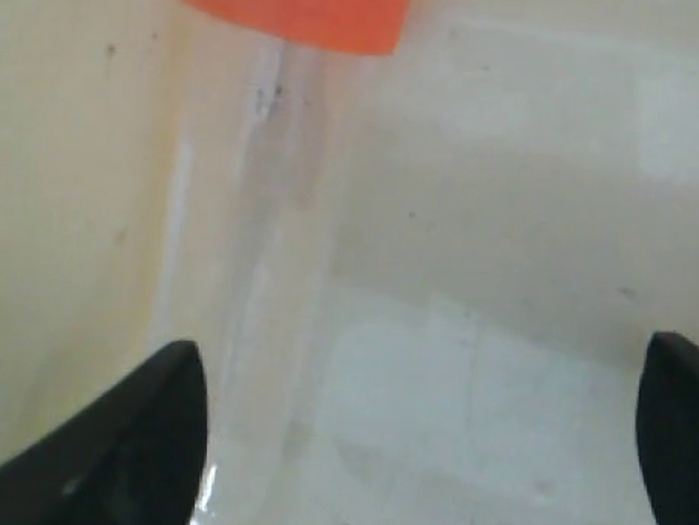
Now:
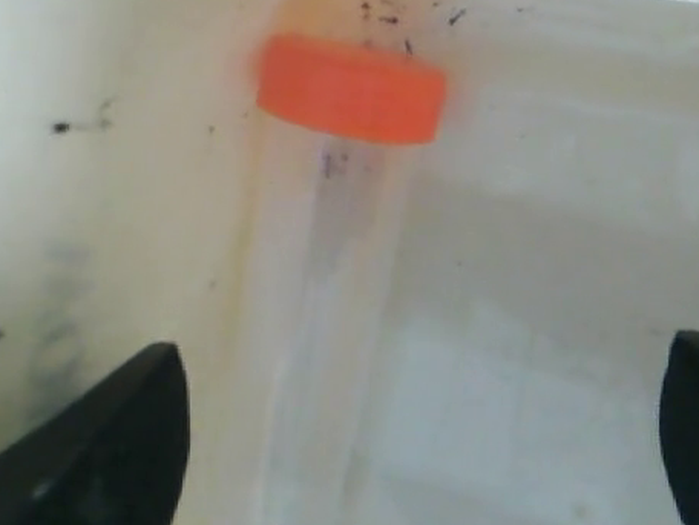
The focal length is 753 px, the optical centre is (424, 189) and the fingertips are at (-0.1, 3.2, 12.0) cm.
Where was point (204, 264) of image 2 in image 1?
[108, 213]
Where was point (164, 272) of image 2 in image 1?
[55, 224]
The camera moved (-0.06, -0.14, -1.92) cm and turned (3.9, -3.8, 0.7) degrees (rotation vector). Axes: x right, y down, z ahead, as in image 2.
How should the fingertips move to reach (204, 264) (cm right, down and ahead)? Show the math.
Match in image 1: (108, 213)
Lens distortion: small
Corrected for the turn = (108, 213) rotated by (-3.9, 3.8, -0.7) degrees = (165, 267)
Disparity in x = 165 - 204 = -39 px
Pixels from centre = 165 - 424 = -259 px
Depth = (focal length * move right - pixels from centre * move ahead) / disparity = (753 * (-0.06) - (-259) * (-1.92)) / (-39) = (-45.18 - 497.28) / (-39) = -542.46 / (-39) = 13.9 cm
Right of the camera = (x - centre x) * depth / focal length = (204 - 424) * 13.9 / 753 = -4.1 cm
Down from the camera = (y - centre y) * depth / focal length = (264 - 189) * 13.9 / 753 = 1.4 cm
Offset = (right, down, depth) - fingertips = (-4.1, 1.4, 13.9) - (-0.1, 3.2, 12.0) = (-4.0, -1.8, 1.9) cm
Would the fingertips close on that exact spot? no
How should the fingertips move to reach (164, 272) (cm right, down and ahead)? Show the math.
Match in image 1: (55, 224)
Lens distortion: small
Corrected for the turn = (55, 224) rotated by (-3.9, 3.8, -0.7) degrees = (114, 278)
Disparity in x = 114 - 164 = -50 px
Pixels from centre = 114 - 424 = -310 px
Depth = (focal length * move right - pixels from centre * move ahead) / disparity = (753 * (-0.06) - (-310) * (-1.92)) / (-50) = (-45.18 - 595.2) / (-50) = -640.38 / (-50) = 12.8 cm
Right of the camera = (x - centre x) * depth / focal length = (164 - 424) * 12.8 / 753 = -4.4 cm
Down from the camera = (y - centre y) * depth / focal length = (272 - 189) * 12.8 / 753 = 1.4 cm
Offset = (right, down, depth) - fingertips = (-4.4, 1.4, 12.8) - (-0.1, 3.2, 12.0) = (-4.3, -1.8, 0.8) cm
Would the fingertips close on that exact spot? maybe
